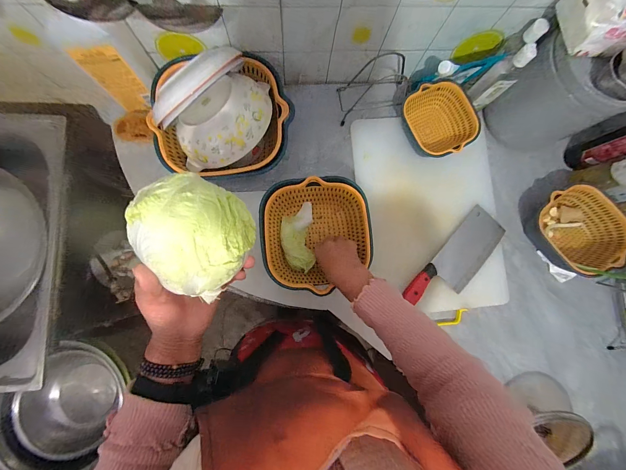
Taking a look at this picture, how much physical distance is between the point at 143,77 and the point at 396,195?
1.798 ft

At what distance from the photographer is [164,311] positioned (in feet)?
0.970

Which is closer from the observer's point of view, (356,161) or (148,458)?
(148,458)

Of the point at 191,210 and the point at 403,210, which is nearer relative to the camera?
the point at 191,210

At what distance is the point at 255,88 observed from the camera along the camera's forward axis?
50.4 cm

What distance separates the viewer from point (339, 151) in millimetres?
633

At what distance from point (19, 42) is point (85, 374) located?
885mm

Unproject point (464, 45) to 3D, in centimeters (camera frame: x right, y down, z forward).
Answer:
(30.8, -38.6, 56.2)

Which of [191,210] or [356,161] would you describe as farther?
[356,161]

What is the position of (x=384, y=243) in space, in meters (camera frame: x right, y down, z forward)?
(0.155, 0.019, 0.600)

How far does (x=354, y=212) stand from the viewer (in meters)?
0.566

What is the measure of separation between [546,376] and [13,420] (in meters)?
1.367

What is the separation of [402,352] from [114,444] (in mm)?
338

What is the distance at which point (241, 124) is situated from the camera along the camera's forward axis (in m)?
0.481

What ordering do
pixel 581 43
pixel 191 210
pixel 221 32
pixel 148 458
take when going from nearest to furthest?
pixel 191 210 → pixel 148 458 → pixel 581 43 → pixel 221 32

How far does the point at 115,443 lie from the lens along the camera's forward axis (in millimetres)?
284

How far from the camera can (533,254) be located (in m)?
0.631

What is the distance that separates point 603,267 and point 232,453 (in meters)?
0.746

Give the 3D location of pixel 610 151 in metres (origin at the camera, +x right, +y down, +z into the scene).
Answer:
(0.609, -0.171, 0.566)

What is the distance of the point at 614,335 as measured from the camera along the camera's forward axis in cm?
63.1

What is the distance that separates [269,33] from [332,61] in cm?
14.5

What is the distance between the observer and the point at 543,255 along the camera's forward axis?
632 millimetres

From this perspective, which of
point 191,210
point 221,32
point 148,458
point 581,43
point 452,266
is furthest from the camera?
point 452,266
